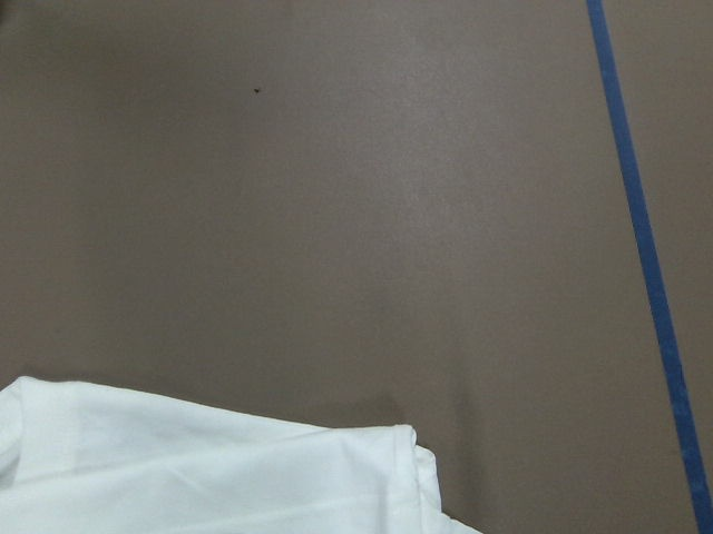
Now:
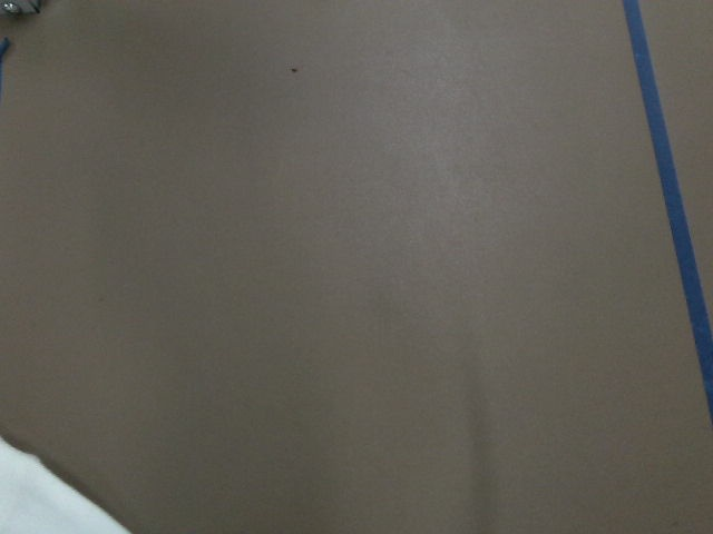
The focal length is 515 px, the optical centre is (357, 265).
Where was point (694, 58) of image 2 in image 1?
[660, 75]
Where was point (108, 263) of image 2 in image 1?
[66, 292]
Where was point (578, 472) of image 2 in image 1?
[548, 499]
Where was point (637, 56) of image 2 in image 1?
[604, 73]
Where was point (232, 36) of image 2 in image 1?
[194, 56]
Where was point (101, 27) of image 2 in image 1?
[59, 47]
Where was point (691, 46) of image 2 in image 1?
[657, 62]
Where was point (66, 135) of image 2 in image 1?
[22, 159]
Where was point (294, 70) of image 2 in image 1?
[257, 91]
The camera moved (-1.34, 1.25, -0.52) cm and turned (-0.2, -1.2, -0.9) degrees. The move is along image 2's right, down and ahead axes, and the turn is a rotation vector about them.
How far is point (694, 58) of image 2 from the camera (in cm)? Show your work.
In image 1: (660, 75)
Lens distortion: small
Without the rotation = (660, 75) rotated by (0.2, 1.2, 0.9) degrees = (678, 75)
Parallax in y = 75 - 58 = 17 px
Pixels from centre = 75 - 265 = -190 px
Depth = (focal length · move down - pixels from centre · move ahead) / parallax = (515 · 1.25 - (-190) · (-0.52)) / 17 = (643.75 - 98.8) / 17 = 544.95 / 17 = 32.1 cm
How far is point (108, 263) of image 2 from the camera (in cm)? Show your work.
In image 1: (66, 292)
Lens distortion: small
Without the rotation = (66, 292) rotated by (0.2, 1.2, 0.9) degrees = (80, 285)
Parallax in x = 80 - 108 = -28 px
Pixels from centre = 80 - 357 = -277 px
Depth = (focal length · move right - pixels from centre · move ahead) / parallax = (515 · (-1.34) - (-277) · (-0.52)) / (-28) = (-690.1 - 144.04) / (-28) = -834.14 / (-28) = 29.8 cm
